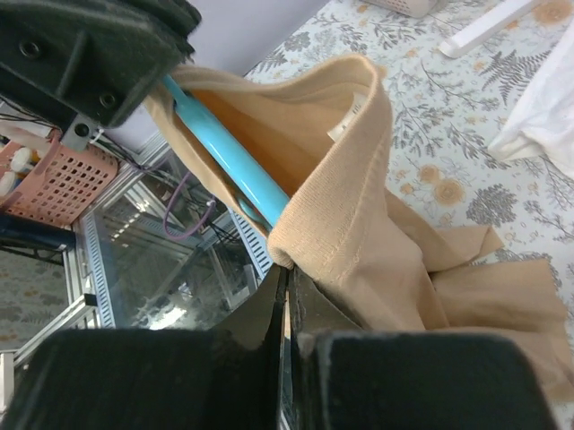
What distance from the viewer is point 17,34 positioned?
0.419 feet

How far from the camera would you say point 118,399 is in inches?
1.20

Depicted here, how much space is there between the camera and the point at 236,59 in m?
0.81

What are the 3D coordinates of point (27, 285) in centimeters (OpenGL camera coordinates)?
(-153.3, -38.7, -202.4)

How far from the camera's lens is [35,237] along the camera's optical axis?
0.81 m

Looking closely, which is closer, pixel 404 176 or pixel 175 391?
pixel 175 391

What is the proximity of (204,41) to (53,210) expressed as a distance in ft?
1.77

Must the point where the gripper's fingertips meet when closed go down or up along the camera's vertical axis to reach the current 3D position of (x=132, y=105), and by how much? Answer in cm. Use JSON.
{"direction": "up", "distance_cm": 6.6}

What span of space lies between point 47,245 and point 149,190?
11.11 inches

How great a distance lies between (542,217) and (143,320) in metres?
0.70

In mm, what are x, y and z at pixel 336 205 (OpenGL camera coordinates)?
(16, 5, -124)

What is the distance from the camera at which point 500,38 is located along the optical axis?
1.765 ft

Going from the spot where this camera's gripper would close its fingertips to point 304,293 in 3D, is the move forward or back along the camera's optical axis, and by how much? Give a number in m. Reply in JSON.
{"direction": "back", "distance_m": 0.046}

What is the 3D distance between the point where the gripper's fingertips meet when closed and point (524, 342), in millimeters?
372

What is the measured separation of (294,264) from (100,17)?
98 mm

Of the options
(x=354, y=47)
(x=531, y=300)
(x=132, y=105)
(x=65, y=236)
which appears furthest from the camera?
(x=65, y=236)

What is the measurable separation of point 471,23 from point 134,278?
0.80 m

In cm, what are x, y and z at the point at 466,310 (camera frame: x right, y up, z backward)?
(21.9, -11.4, -43.3)

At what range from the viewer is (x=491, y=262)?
44.5 cm

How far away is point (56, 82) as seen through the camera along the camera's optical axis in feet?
0.45

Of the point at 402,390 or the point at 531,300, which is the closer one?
the point at 402,390

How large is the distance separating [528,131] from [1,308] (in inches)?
93.72

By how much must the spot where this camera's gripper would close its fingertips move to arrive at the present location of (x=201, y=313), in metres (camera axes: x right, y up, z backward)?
(-0.163, -0.156, -0.496)

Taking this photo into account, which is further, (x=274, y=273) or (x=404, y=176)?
(x=404, y=176)

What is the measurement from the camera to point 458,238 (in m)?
0.47

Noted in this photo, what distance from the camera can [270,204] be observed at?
0.14m

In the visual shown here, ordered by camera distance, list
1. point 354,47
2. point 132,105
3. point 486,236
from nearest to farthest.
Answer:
point 132,105 < point 486,236 < point 354,47
